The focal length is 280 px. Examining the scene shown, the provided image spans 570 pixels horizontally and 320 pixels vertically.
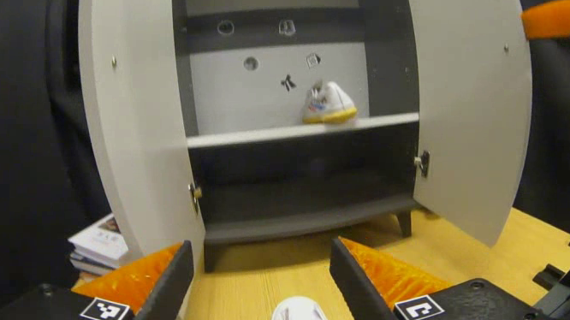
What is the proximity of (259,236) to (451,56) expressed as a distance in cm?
47.8

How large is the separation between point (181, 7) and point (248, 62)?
225 millimetres

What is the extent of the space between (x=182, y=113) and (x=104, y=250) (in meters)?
0.349

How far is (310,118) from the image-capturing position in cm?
49.8

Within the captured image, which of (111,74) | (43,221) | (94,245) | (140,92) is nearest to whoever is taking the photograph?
(111,74)

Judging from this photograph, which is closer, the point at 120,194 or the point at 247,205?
the point at 120,194

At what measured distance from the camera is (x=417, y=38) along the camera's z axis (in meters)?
0.439

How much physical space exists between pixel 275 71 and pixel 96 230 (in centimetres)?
61.1

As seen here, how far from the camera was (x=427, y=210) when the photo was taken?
66.1 centimetres

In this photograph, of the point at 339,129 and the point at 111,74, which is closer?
the point at 111,74

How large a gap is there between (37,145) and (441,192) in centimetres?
107.1

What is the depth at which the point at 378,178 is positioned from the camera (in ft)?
2.074

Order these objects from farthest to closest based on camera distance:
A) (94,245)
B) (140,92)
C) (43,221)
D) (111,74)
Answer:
(43,221)
(94,245)
(140,92)
(111,74)

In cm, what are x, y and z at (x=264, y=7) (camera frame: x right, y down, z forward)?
(-4.7, -42.1, 57.1)

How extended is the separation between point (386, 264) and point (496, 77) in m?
0.342

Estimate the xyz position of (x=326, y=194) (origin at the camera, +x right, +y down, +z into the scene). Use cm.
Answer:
(9.0, 8.6, 58.4)

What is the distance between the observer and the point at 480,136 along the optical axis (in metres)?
0.342

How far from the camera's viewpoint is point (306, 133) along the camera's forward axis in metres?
0.449

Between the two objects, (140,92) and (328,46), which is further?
(328,46)

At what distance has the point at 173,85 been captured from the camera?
398mm

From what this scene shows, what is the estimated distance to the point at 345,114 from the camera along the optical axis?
0.435m

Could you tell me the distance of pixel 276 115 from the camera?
688 millimetres

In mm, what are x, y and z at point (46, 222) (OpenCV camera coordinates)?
(-743, 270, 608)
